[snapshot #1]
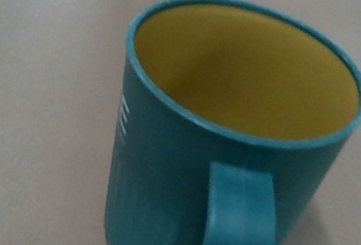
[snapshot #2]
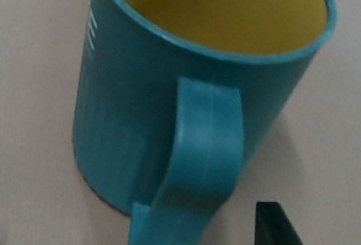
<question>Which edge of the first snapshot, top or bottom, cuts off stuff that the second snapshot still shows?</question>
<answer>bottom</answer>
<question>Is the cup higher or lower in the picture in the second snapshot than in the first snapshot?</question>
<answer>higher</answer>
